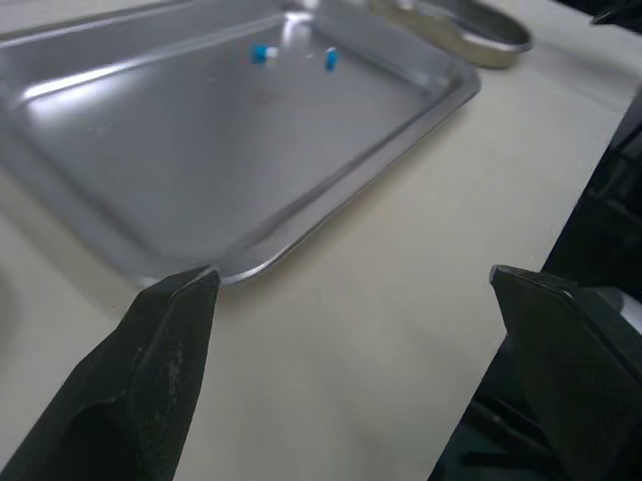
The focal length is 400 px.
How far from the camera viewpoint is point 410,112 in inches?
11.36

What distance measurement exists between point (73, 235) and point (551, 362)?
171 millimetres

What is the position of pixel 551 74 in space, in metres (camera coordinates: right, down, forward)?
(0.225, -0.166, 0.390)

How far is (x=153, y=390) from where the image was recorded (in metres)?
0.062

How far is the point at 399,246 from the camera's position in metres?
0.199

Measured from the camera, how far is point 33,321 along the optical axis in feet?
0.432

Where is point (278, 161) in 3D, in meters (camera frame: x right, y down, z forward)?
(-0.027, -0.045, 0.223)

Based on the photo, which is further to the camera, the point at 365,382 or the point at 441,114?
the point at 441,114

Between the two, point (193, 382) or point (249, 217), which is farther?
point (249, 217)

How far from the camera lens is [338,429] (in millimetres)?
137

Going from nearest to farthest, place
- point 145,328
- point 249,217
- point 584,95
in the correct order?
point 145,328 < point 249,217 < point 584,95

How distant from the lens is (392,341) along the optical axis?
0.164m

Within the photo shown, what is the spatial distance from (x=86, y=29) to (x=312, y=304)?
22.1 centimetres

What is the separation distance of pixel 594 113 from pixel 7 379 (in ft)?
1.446

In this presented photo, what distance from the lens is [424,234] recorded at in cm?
20.8

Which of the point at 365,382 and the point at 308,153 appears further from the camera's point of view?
the point at 308,153

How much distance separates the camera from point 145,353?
0.060 meters

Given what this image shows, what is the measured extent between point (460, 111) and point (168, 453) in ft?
0.991

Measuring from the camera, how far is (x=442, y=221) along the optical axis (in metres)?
0.217

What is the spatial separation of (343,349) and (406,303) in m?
0.039

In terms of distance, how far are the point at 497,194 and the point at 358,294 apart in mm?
126

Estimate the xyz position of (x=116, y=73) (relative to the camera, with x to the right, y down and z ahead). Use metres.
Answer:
(-0.134, -0.107, 0.249)

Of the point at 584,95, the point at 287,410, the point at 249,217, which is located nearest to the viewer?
the point at 287,410
